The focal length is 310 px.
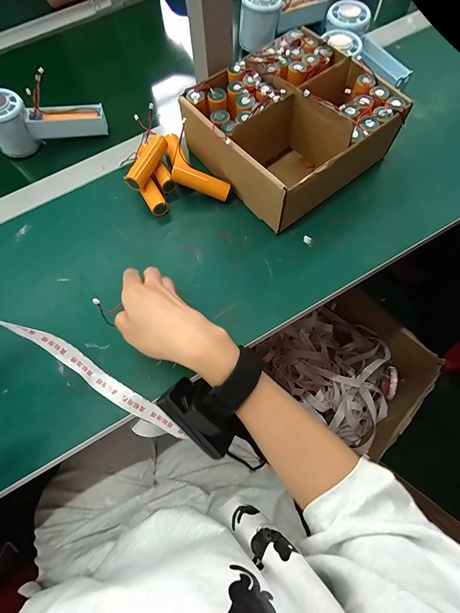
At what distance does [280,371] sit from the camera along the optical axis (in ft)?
2.549

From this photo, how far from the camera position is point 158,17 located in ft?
2.039

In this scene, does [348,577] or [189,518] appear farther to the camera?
[189,518]

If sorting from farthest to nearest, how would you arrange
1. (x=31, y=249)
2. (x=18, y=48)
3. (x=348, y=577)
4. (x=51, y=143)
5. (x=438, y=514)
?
(x=438, y=514) > (x=18, y=48) > (x=51, y=143) > (x=31, y=249) > (x=348, y=577)

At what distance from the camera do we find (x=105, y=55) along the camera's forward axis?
64.1 cm

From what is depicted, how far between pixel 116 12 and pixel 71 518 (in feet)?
2.707

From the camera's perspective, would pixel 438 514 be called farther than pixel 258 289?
Yes

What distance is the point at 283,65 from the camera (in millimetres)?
388

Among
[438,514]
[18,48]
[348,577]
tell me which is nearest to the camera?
[348,577]

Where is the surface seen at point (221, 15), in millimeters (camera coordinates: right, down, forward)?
(-9, -317, 357)

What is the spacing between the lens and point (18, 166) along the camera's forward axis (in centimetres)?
46.1

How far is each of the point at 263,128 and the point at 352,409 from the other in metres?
0.623

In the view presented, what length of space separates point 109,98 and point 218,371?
749 mm

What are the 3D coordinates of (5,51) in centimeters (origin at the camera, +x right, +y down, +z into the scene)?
(-37.7, -42.7, 54.4)

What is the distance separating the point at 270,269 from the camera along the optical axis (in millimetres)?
364

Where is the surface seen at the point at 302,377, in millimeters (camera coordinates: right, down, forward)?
(184, 181, 776)

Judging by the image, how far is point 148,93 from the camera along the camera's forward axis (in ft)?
2.432

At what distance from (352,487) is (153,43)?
82.4cm

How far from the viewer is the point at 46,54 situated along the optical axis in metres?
0.585

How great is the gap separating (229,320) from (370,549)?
0.738 ft

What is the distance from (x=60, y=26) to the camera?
0.561m

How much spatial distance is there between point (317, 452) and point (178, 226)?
0.967ft

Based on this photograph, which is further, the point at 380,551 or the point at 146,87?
the point at 146,87
